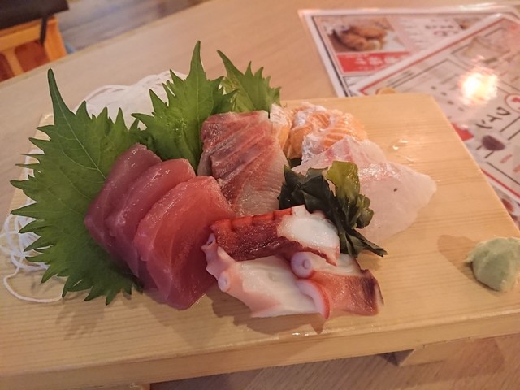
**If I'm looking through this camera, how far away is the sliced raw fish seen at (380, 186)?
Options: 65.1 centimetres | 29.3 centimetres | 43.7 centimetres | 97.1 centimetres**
29.3 centimetres

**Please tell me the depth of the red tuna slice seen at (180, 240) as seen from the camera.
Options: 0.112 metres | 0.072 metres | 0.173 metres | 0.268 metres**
0.268 metres

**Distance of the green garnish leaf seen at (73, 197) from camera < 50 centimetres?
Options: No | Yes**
Yes

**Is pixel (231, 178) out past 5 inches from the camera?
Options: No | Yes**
Yes

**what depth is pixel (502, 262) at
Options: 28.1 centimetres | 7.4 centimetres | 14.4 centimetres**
28.1 centimetres

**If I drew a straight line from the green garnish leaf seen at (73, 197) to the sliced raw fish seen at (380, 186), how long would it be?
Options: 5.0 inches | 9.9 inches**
5.0 inches

